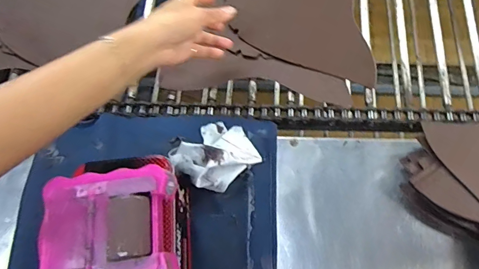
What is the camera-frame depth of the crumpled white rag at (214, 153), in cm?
46.0
